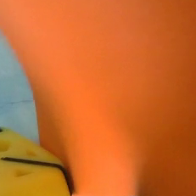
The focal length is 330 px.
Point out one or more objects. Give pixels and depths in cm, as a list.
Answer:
- paper [186, 56]: 6.4 cm

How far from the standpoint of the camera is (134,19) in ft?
0.238

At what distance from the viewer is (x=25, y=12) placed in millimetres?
114

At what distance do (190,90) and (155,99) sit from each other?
0.43 inches

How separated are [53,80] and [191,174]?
5.8 cm

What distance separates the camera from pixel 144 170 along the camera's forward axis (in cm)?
8.7

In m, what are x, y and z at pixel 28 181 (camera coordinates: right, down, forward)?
(-0.023, 0.028, 0.113)

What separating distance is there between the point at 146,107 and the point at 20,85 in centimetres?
7.4

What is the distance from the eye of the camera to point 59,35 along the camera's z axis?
0.327 feet

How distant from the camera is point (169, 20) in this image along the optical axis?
65 millimetres

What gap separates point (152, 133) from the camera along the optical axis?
0.261 ft

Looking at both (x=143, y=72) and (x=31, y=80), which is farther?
(x=31, y=80)

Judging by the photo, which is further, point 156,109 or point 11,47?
point 11,47

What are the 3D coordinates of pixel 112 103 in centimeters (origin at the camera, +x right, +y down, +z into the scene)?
(0.4, 0.1, 8.9)

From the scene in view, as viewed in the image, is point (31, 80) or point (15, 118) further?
point (15, 118)

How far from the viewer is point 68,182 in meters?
0.128

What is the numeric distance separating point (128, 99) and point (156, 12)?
24 mm

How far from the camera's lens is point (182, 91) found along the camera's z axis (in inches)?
2.65
